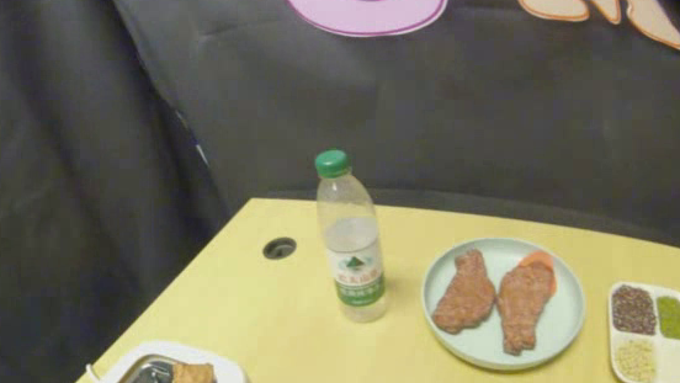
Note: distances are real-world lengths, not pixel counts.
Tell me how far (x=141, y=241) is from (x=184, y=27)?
490 mm

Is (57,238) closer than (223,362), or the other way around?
(223,362)

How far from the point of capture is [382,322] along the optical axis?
457 mm

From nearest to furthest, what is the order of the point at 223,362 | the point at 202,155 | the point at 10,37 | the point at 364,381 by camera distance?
the point at 223,362 → the point at 364,381 → the point at 10,37 → the point at 202,155

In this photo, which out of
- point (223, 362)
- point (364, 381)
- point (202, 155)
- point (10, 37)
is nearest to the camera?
point (223, 362)

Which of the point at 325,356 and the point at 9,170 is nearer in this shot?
the point at 325,356

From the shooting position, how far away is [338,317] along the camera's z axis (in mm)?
477

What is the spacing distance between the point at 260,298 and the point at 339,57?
0.432m

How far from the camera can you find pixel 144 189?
712mm

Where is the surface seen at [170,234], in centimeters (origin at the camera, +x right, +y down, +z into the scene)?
(-34.1, 9.6, 76.1)

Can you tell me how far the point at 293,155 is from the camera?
744 millimetres

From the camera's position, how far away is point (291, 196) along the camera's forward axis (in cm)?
79.5

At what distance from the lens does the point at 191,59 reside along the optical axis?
0.681 metres

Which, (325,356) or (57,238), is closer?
(325,356)

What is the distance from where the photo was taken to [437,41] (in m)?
0.528

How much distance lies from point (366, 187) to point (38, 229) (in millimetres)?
586

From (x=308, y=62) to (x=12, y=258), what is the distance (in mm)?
621

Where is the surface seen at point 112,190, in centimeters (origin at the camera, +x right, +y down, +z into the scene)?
(-41.6, -1.7, 67.0)

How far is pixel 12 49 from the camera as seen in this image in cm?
50.1

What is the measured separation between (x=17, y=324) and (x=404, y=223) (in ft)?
2.264

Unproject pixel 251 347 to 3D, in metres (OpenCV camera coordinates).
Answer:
(-0.099, 0.215, 0.443)

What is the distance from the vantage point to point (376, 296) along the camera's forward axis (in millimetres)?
442

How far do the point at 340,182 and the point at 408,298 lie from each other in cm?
20.7
